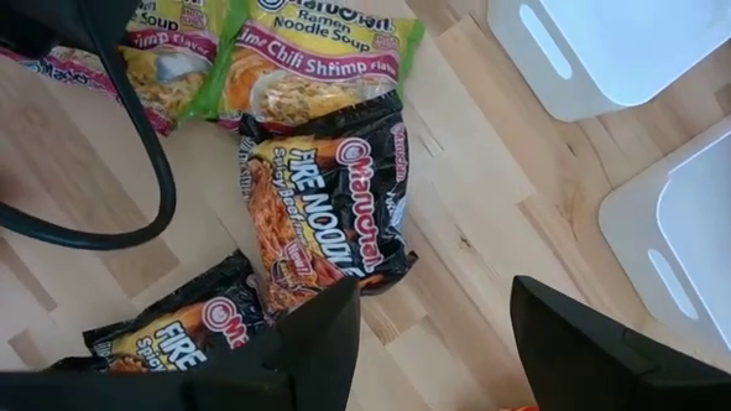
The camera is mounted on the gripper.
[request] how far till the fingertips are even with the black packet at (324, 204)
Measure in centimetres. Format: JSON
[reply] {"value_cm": 16.1}
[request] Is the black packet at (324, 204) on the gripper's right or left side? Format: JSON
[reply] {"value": "left"}
